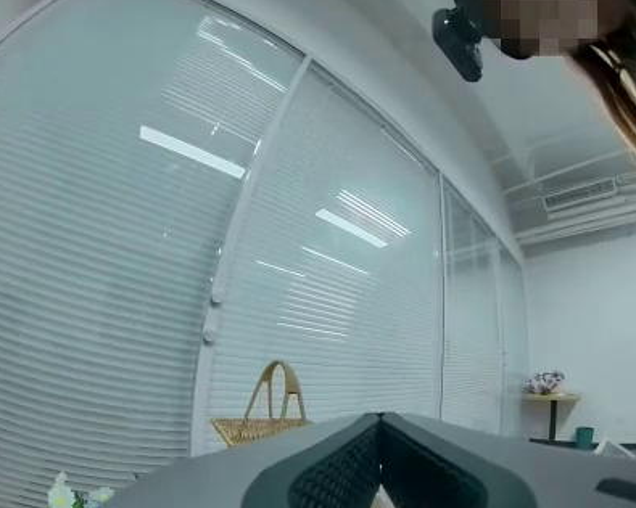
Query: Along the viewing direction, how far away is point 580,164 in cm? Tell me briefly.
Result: Depth: 184.1 cm.
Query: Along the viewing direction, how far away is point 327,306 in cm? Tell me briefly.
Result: Depth: 80.5 cm.
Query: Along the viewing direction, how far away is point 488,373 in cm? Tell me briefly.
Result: Depth: 131.6 cm.
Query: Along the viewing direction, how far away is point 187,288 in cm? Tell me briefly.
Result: Depth: 60.3 cm.
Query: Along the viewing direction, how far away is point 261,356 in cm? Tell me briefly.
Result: Depth: 64.0 cm.
